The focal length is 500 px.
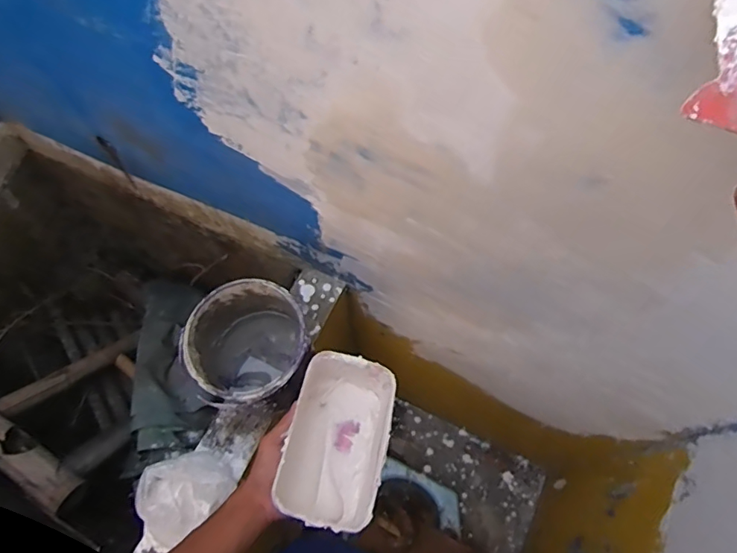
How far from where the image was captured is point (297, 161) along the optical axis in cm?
67.4

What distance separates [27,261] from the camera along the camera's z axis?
1.285 m

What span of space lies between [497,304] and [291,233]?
0.385m

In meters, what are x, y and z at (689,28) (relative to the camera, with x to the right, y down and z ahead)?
(0.196, -0.152, 0.317)

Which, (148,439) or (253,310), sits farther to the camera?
(148,439)

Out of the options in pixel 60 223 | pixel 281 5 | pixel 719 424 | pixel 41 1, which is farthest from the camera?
pixel 60 223

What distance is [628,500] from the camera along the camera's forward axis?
99.4cm

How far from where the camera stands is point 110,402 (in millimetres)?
1300

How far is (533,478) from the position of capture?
5.114 feet

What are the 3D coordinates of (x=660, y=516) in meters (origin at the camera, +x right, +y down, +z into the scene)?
(0.475, 0.392, 0.844)

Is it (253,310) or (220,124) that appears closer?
(220,124)

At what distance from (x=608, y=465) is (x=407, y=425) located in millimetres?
630

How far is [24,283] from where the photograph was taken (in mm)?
1297

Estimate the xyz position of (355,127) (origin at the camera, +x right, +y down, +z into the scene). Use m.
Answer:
(-0.015, -0.165, 0.554)

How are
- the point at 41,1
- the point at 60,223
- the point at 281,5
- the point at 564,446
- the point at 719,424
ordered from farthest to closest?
the point at 564,446
the point at 60,223
the point at 719,424
the point at 41,1
the point at 281,5

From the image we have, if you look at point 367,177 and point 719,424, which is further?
point 719,424

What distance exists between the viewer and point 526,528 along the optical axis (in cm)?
149.1

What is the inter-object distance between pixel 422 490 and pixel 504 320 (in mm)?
929

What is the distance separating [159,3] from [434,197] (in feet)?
1.218

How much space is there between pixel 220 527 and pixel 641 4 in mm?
606

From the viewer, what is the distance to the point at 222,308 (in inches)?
33.06

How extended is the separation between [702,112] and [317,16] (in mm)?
323

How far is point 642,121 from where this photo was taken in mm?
385
